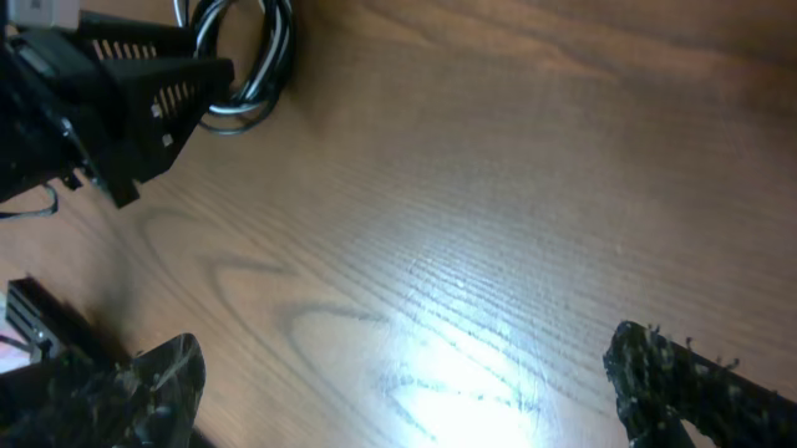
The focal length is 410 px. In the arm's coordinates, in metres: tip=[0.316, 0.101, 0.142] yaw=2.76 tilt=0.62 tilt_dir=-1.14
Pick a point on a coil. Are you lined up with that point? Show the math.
Coil: at (250, 62)
Going straight down, the gripper lands at: (519, 279)
Gap right in the image ≈ -0.209 m
Gap up in the image ≈ 0.158 m
Image right, in the arm's axes = (cos(yaw), sin(yaw)) = (cos(2.76), sin(2.76)) = (-0.928, 0.372)
Image up, in the arm's axes = (-sin(yaw), cos(yaw)) = (-0.372, -0.928)
Move = gap right × image right + gap up × image up = -0.209 × (-0.928, 0.372) + 0.158 × (-0.372, -0.928) = (0.135, -0.224) m
Goal = tip + move = (0.316, 0.101) + (0.135, -0.224) = (0.451, -0.123) m
Distance to move = √(0.135² + (-0.224)²) = 0.262 m
Lined up (within 0.02 m)? 0.262 ≥ 0.02, so no
